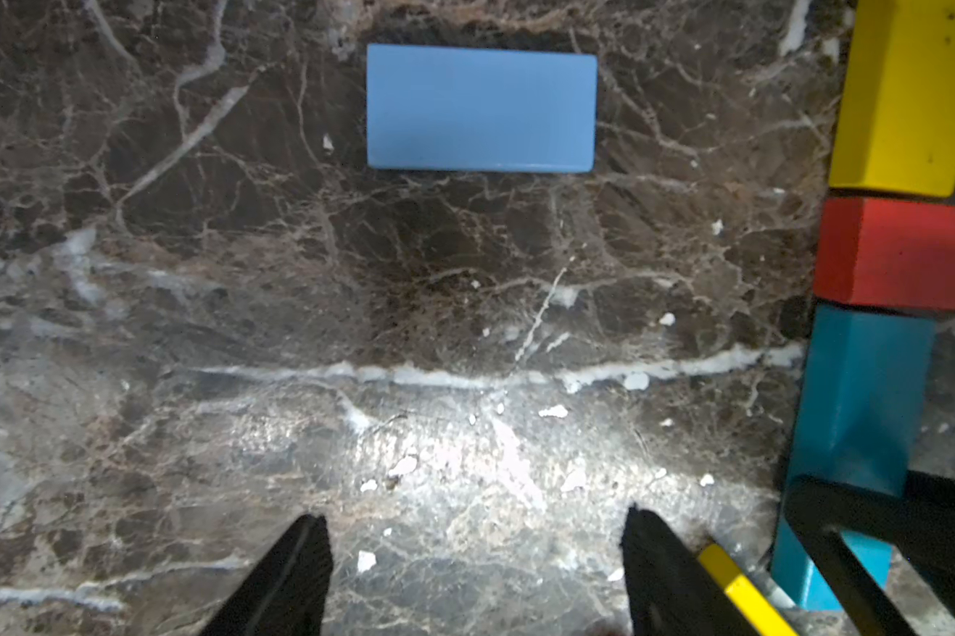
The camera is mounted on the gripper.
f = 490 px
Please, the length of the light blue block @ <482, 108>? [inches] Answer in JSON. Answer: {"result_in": 2.4}
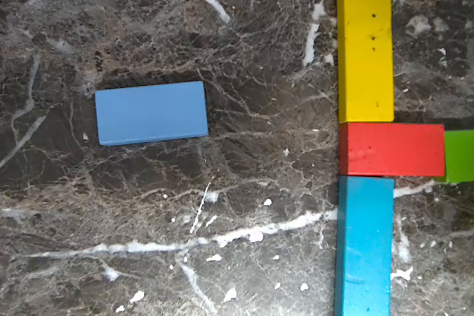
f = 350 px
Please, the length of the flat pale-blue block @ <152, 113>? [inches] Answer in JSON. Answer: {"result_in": 2.4}
